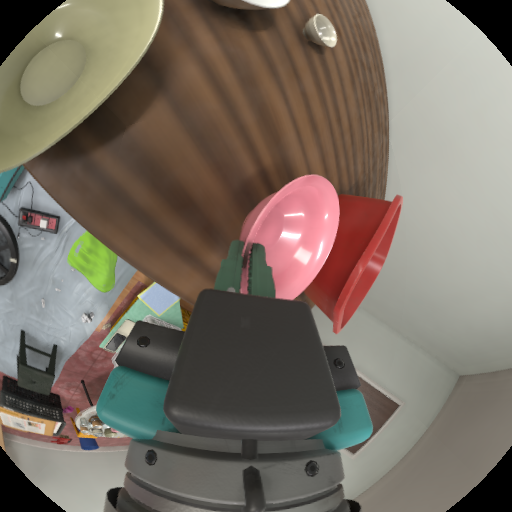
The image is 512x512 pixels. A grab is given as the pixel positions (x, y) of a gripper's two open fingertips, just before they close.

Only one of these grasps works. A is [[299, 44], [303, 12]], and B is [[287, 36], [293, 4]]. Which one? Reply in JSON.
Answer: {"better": "A", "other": "misses"}

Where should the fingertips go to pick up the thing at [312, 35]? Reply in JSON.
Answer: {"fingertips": [[293, 13], [317, 55]]}

